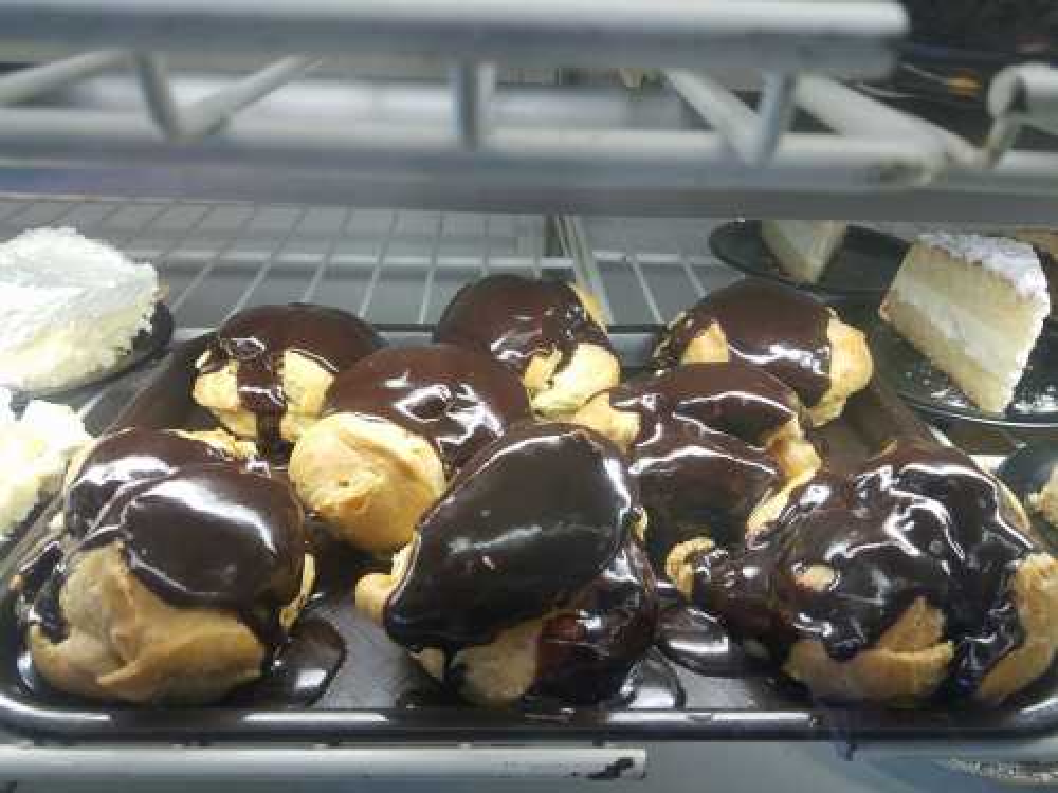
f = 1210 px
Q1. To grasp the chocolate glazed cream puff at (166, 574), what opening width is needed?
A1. 8.3 centimetres

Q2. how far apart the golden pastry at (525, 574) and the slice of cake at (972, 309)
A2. 31.3 centimetres

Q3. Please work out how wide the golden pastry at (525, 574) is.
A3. 8.6 centimetres

